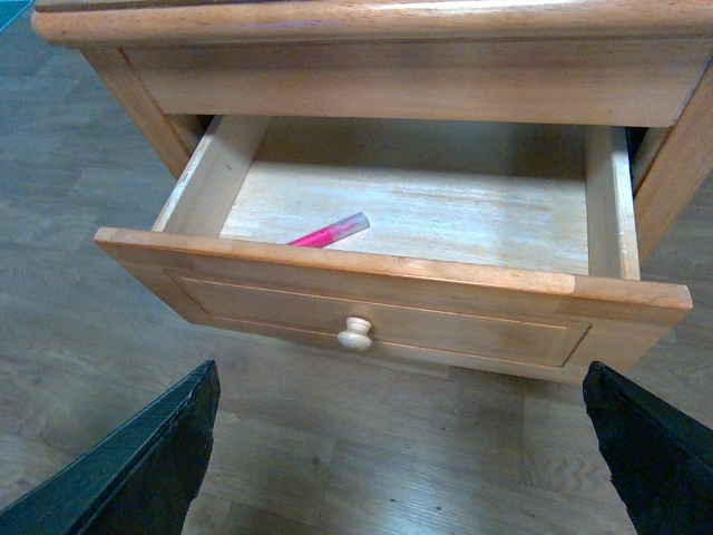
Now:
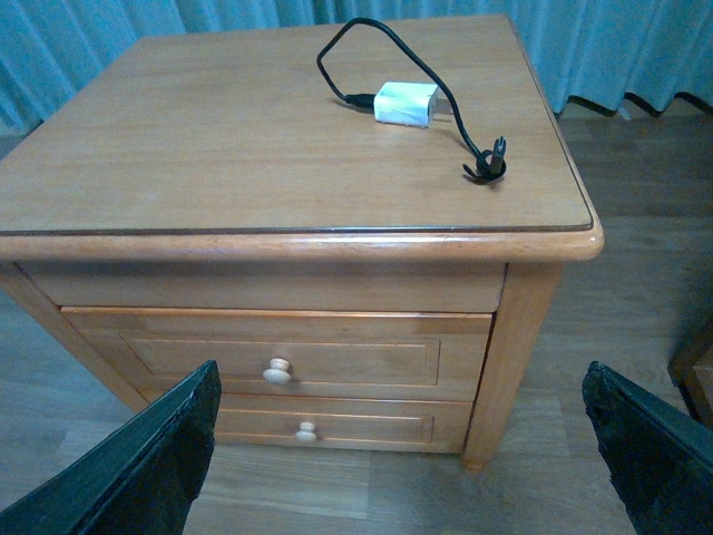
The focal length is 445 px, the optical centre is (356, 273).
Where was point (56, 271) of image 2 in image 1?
[165, 63]
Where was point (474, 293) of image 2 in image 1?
[653, 96]
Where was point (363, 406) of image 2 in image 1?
hidden
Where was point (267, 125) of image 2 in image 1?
out of view
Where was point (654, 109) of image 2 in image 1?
out of view
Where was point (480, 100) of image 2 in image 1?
out of view
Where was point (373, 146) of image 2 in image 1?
out of view
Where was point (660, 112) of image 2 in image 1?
out of view
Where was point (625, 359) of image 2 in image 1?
out of view
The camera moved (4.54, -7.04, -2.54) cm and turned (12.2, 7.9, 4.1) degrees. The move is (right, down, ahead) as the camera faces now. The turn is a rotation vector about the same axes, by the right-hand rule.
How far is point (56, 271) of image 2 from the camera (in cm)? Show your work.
In image 1: (165, 63)
Lens distortion: small
With the camera's turn undone = (165, 63) rotated by (-12.2, -7.9, -4.1) degrees = (93, 175)
Parallax in y = 175 - 271 = -96 px
Pixels from centre = 175 - 273 = -98 px
Depth = (focal length · move down - pixels from centre · move ahead) / parallax = (445 · (-7.04) - (-98) · (-2.54)) / (-96) = (-3132.8 - 248.92) / (-96) = -3381.72 / (-96) = 35.2 cm
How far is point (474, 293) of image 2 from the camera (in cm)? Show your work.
In image 1: (653, 96)
Lens distortion: small
With the camera's turn undone = (653, 96) rotated by (-12.2, -7.9, -4.1) degrees = (549, 191)
Parallax in y = 191 - 293 = -102 px
Pixels from centre = 191 - 273 = -82 px
Depth = (focal length · move down - pixels from centre · move ahead) / parallax = (445 · (-7.04) - (-82) · (-2.54)) / (-102) = (-3132.8 - 208.28) / (-102) = -3341.08 / (-102) = 32.8 cm
